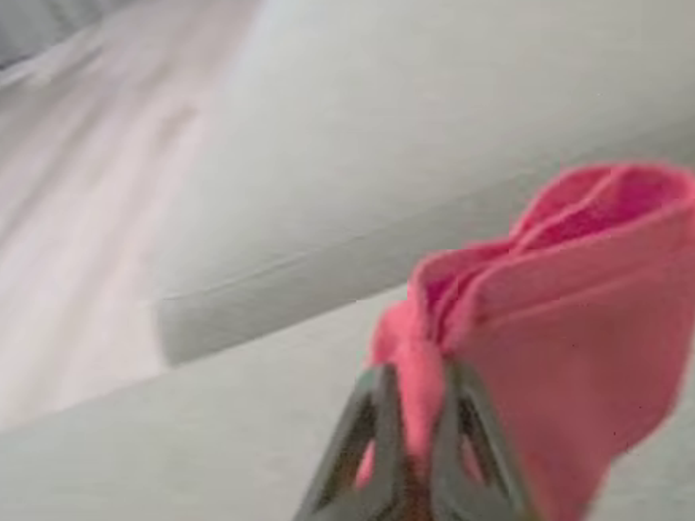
(1) What's the distance from my viewpoint to the spot at pixel column 314, row 46?
A. 14 inches B. 21 inches C. 48 inches D. 32 inches
Solution: D
(2) I need to know which of the raised red cloth at pixel column 568, row 328 and the spot at pixel column 430, row 42 is farther from the camera.
A. the raised red cloth at pixel column 568, row 328 B. the spot at pixel column 430, row 42
Solution: B
(3) camera-to-spot at pixel column 155, row 3 minus camera-to-spot at pixel column 61, row 447?
A. 121 inches B. 182 inches
Solution: A
(4) Looking at this photo, what's the depth of the spot at pixel column 285, row 302?
A. 22 inches B. 37 inches C. 13 inches D. 61 inches
Solution: A
(5) Along the viewing direction, how far away is the spot at pixel column 377, row 497?
A. 17 inches B. 6 inches C. 10 inches D. 3 inches
Solution: D
